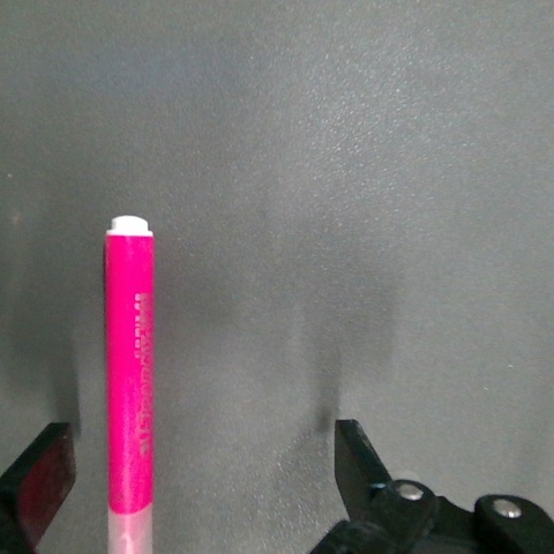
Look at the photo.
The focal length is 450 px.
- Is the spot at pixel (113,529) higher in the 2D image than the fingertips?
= nope
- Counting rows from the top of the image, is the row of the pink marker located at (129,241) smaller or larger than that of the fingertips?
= smaller
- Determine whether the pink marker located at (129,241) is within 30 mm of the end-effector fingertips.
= nope
